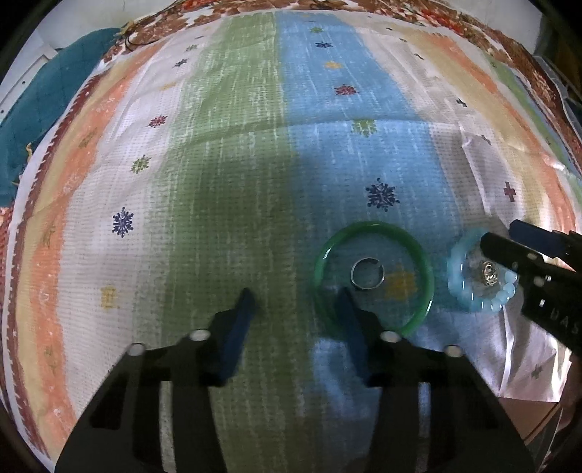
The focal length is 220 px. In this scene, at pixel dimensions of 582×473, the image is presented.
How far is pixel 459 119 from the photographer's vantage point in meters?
0.153

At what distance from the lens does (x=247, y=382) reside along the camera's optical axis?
0.098m

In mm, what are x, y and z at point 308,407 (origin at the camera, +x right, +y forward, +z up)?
(7, 94, -88)

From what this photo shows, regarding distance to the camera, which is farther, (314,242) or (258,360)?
(314,242)

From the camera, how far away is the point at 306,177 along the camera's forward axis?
14.0cm

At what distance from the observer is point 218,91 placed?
17.4 cm

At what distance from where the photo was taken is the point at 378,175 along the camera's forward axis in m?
0.138

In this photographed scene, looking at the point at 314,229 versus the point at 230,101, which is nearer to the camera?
the point at 314,229

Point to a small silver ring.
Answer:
(367, 273)

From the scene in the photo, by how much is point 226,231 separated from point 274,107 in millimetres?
112

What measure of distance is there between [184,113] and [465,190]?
24.8 centimetres

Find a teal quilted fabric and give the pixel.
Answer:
[47,95]

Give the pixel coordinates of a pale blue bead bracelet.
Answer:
[480, 287]

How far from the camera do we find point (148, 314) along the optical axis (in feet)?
0.355

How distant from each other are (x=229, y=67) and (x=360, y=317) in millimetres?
266

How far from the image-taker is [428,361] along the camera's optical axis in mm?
63

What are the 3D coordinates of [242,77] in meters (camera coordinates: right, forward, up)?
(-0.053, 0.179, 0.166)

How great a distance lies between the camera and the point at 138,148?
15.5 centimetres

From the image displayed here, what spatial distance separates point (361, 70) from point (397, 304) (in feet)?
0.749

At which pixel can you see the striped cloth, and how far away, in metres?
[236,164], 0.145 metres

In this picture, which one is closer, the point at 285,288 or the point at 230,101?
the point at 285,288
